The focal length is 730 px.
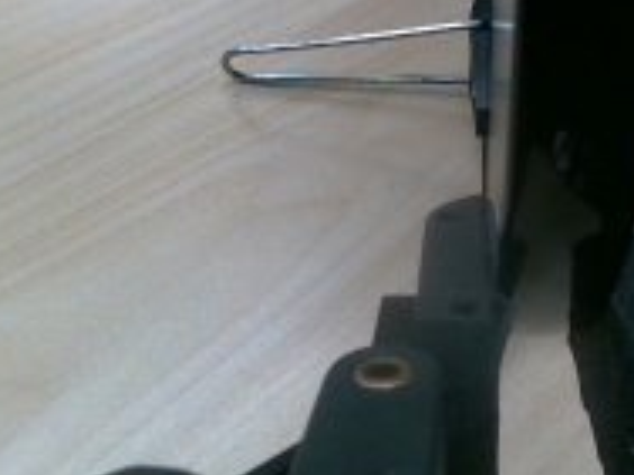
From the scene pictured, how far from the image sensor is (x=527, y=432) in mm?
174

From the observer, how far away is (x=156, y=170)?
0.671 ft

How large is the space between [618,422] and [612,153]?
31 millimetres

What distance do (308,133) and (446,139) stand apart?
0.130 feet

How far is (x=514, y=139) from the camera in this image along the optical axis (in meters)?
0.065

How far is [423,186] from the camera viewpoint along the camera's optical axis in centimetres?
20.4

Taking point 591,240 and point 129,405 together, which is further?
point 129,405

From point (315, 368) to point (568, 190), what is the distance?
123 millimetres

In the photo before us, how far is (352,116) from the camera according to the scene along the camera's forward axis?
213mm

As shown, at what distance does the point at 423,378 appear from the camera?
71 millimetres

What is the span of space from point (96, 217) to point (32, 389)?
0.044 meters

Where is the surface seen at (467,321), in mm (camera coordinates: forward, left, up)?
(76, -16, -9)

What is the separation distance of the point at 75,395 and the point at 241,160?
2.79 inches

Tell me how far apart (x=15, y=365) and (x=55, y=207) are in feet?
0.133

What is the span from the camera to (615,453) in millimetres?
76

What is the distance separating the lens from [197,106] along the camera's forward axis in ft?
0.700

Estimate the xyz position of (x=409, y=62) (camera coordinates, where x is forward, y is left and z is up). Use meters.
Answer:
(0.221, -0.029, 0.054)

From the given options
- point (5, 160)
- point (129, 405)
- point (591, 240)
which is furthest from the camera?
point (5, 160)

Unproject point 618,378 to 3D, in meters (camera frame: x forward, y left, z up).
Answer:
(0.075, -0.032, -0.015)

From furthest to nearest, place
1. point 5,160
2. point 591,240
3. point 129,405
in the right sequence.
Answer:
point 5,160 > point 129,405 > point 591,240

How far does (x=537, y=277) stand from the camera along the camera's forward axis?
0.253 ft

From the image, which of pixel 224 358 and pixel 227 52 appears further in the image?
pixel 227 52

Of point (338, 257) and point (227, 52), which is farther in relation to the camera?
point (227, 52)
